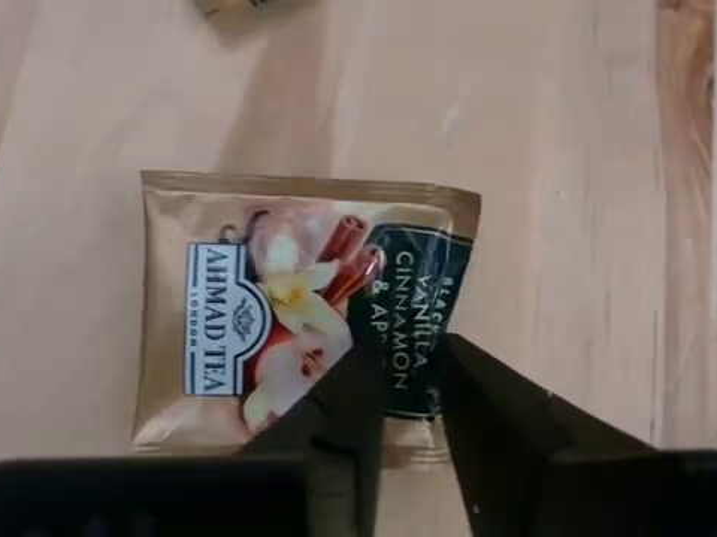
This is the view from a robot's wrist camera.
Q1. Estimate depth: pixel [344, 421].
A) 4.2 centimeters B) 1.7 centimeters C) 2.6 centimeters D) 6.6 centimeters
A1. D

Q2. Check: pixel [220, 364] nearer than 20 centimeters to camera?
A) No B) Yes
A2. B

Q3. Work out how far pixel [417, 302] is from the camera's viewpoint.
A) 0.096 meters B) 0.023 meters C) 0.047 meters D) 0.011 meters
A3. A

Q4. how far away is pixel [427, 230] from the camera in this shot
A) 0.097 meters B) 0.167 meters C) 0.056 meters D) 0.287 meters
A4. A

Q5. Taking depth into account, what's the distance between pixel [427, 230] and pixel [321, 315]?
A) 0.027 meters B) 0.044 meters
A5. A

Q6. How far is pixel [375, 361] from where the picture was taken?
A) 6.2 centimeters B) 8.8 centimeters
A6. B

